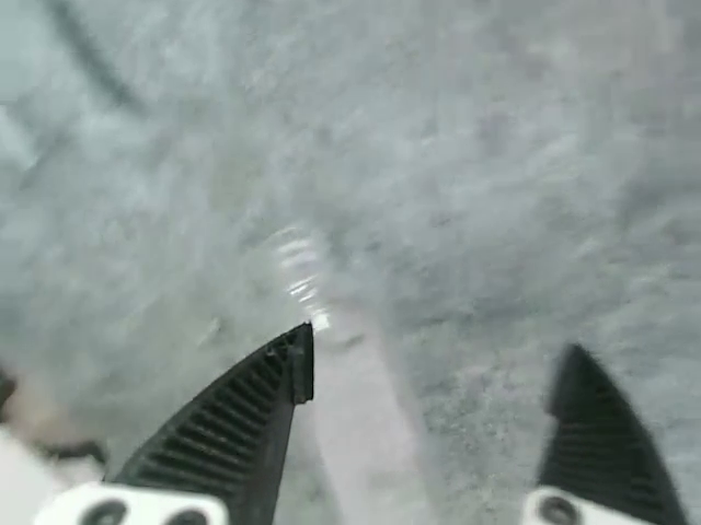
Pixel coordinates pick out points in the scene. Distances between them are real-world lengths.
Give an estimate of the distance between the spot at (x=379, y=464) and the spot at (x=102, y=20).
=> 7.4 inches
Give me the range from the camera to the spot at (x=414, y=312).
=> Maybe 7.2 inches.
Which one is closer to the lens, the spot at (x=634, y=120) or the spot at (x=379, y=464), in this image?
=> The spot at (x=634, y=120) is in front.
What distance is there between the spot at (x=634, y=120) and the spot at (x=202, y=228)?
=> Somewhere around 5.9 inches.
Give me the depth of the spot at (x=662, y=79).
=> Approximately 6.4 inches.
